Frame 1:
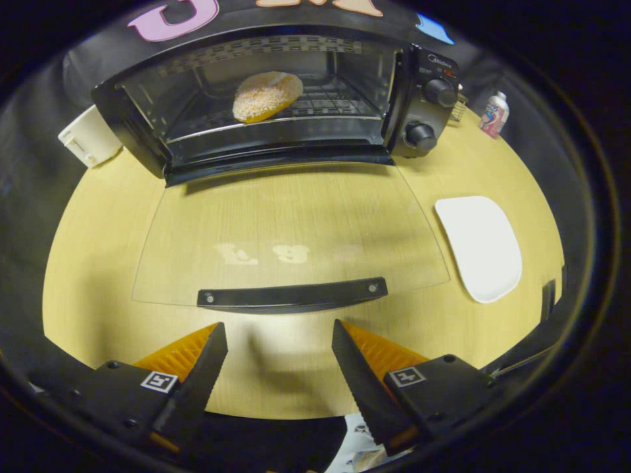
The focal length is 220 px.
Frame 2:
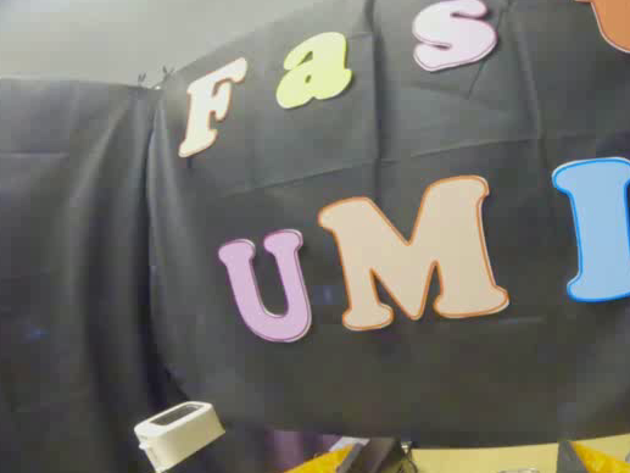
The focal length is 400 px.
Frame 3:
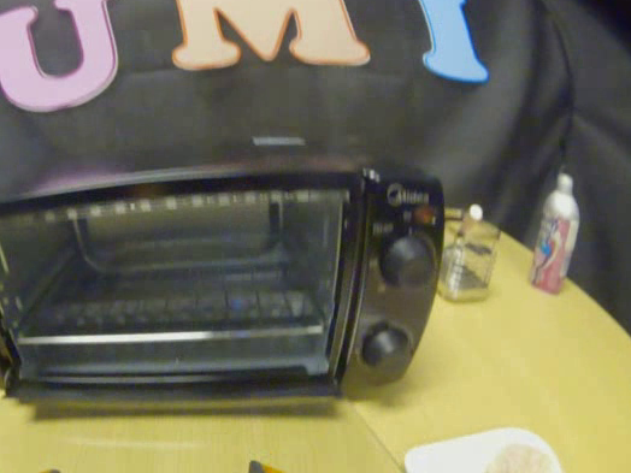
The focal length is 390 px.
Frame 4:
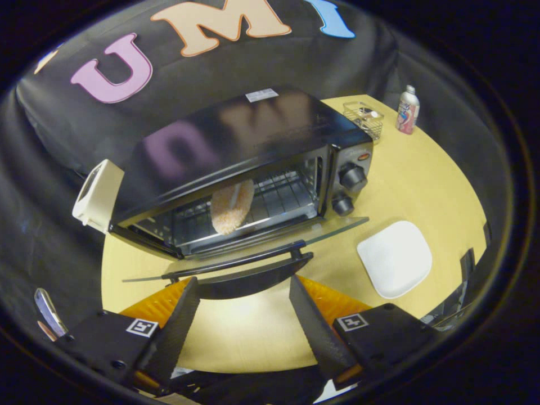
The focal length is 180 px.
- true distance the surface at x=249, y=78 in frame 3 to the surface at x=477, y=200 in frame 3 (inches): 21.0
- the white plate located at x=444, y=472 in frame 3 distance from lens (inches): 8.8
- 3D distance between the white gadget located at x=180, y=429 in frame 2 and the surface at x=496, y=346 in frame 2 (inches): 28.8
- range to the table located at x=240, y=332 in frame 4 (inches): 8.9
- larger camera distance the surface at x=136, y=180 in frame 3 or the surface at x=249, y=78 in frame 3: surface at x=249, y=78 in frame 3
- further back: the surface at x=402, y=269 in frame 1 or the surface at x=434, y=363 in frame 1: surface at x=402, y=269 in frame 1
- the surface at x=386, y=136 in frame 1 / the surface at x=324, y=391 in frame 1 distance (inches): 11.5
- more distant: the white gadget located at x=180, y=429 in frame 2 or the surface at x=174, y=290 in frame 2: surface at x=174, y=290 in frame 2
